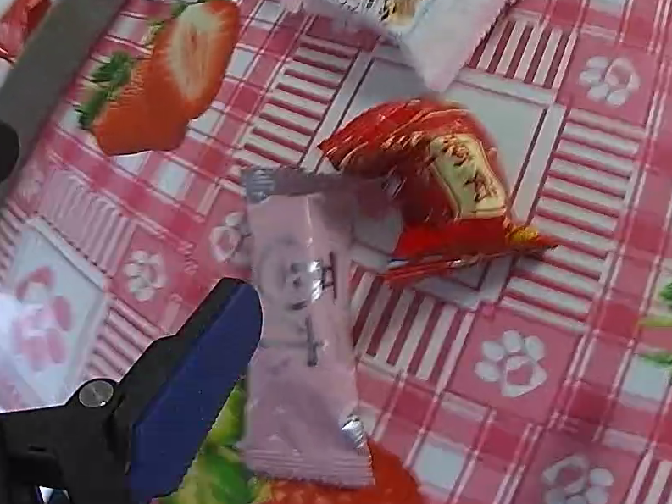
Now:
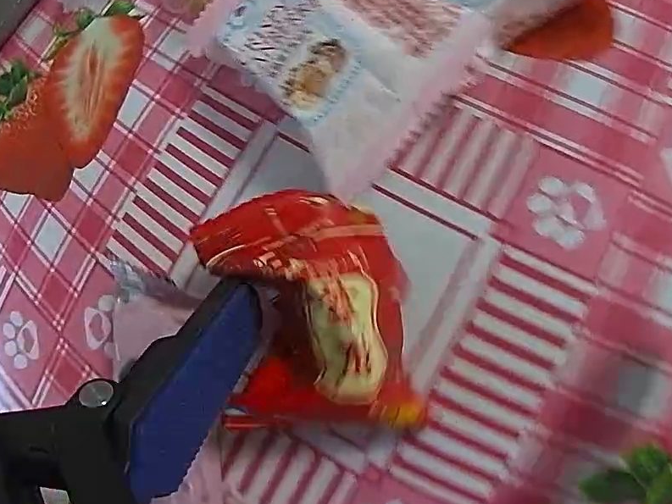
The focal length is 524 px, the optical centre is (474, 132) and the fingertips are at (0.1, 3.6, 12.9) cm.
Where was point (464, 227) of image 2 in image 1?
[535, 100]
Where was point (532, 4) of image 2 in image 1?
out of view
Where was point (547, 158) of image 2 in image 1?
[589, 44]
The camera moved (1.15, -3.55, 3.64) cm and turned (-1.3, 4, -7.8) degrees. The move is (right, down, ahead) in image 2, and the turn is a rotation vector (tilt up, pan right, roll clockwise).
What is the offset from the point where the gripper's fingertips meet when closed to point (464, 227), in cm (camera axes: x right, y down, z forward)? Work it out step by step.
Same point in image 1: (535, 100)
Lens distortion: small
With the camera's turn undone = (535, 100) rotated by (1.3, -4, 7.8) degrees = (503, 94)
Disparity in y = 94 - 227 = -133 px
Pixels from centre = 94 - 132 = -38 px
Depth = (focal length * move down - pixels from centre * move ahead) / disparity = (524 * (-3.55) - (-38) * 3.64) / (-133) = (-1860.2 - (-138.32)) / (-133) = -1721.88 / (-133) = 12.9 cm
Right of the camera = (x - centre x) * depth / focal length = (464 - 474) * 12.9 / 524 = -0.2 cm
Down from the camera = (y - centre y) * depth / focal length = (227 - 132) * 12.9 / 524 = 2.3 cm
Offset = (right, down, depth) - fingertips = (-0.2, 2.3, 12.9) - (0.1, 3.6, 12.9) = (-0.3, -1.3, 0.0) cm
Would the fingertips close on that exact spot? maybe
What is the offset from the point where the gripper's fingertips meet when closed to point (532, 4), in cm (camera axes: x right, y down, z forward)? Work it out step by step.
Same point in image 1: out of view, so can't triangulate
Estimated depth ≈ 13.9 cm
Right of the camera = (x - centre x) * depth / focal length = (532 - 474) * 13.9 / 524 = 1.5 cm
Down from the camera = (y - centre y) * depth / focal length = (4 - 132) * 13.9 / 524 = -3.4 cm
Offset = (right, down, depth) - fingertips = (1.5, -3.4, 13.9) - (0.1, 3.6, 12.9) = (1.4, -7.0, 1.0) cm
Would the fingertips close on that exact spot? no
